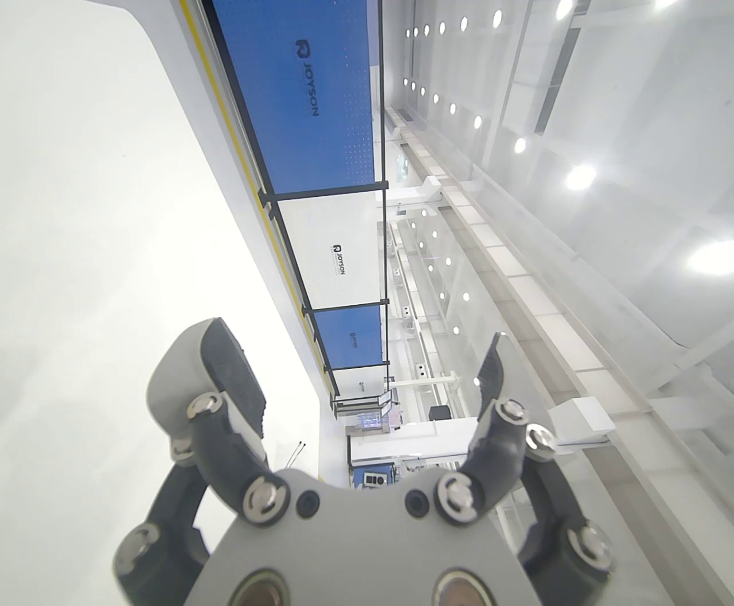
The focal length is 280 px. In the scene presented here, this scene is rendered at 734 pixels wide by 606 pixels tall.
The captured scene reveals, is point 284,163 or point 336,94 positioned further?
point 284,163

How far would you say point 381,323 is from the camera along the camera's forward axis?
295.2cm

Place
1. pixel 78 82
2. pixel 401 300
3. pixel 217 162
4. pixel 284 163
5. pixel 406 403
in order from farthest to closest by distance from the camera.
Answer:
pixel 401 300 > pixel 406 403 > pixel 284 163 > pixel 217 162 > pixel 78 82

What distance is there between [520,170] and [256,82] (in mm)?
3904

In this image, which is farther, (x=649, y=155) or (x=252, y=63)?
(x=649, y=155)

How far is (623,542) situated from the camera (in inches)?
100.00

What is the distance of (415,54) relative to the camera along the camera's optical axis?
6.43 metres

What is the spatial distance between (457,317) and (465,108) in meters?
4.11

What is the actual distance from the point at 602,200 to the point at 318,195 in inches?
126.38

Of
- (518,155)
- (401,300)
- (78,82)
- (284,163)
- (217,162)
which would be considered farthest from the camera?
(401,300)

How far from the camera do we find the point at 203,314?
1.133 ft

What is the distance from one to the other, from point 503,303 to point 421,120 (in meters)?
5.50

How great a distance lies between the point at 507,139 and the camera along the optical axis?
163.21 inches

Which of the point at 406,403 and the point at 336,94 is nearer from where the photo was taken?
the point at 336,94

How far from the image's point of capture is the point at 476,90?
4.64 metres

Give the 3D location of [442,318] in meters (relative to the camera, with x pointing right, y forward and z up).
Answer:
(1.905, 6.079, 0.041)

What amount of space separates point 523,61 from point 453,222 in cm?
244.9

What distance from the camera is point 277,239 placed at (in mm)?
2222

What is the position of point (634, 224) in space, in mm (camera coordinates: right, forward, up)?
(2810, 2595, 996)

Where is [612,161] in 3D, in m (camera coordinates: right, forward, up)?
(2.714, 2.725, 1.727)

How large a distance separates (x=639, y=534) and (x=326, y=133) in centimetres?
478.7

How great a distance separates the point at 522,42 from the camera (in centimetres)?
362.2

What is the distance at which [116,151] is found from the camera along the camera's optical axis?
0.23m
